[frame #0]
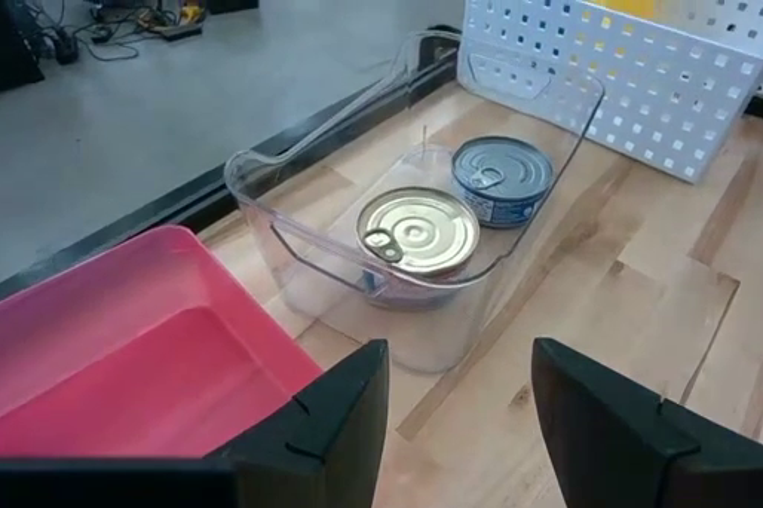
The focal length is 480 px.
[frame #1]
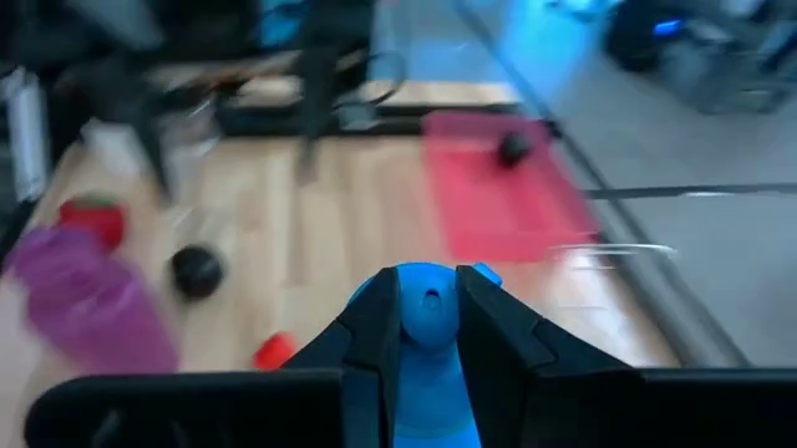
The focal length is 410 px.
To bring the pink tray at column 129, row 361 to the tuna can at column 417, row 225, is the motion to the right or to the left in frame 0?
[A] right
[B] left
A
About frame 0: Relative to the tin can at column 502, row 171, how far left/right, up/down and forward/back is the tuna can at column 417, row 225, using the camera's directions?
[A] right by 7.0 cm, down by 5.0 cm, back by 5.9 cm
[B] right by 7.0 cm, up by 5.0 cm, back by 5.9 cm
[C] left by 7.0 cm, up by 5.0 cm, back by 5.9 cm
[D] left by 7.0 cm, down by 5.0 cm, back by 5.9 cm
D
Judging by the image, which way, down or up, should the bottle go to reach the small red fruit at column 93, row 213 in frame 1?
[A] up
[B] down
A
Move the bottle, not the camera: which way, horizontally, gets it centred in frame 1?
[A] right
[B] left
A
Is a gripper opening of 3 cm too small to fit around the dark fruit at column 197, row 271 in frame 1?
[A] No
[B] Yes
B
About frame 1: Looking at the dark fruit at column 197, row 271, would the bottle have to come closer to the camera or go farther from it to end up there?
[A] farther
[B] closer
A
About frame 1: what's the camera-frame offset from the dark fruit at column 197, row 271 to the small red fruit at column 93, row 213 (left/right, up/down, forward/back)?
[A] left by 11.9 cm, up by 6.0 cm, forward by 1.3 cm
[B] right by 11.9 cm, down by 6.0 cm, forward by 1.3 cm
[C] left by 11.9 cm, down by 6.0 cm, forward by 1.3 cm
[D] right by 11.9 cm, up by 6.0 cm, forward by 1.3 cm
A
